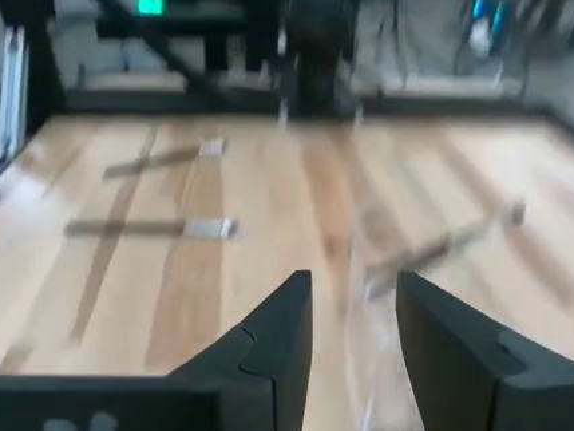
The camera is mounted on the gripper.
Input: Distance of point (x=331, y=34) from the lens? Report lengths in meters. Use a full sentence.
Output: Along the camera's viewing axis, point (x=331, y=34) is 0.546 meters out.
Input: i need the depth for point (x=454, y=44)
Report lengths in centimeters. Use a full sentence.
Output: Point (x=454, y=44) has a depth from the camera of 339.5 centimeters.
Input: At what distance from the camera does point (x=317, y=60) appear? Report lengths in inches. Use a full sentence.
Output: From the lens, point (x=317, y=60) is about 22.8 inches away.
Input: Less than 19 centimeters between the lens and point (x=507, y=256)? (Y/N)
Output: N
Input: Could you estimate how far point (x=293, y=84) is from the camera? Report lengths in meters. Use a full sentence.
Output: Seen from the camera, point (x=293, y=84) lies at a depth of 0.611 meters.
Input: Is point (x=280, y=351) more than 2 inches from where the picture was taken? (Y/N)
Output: Y
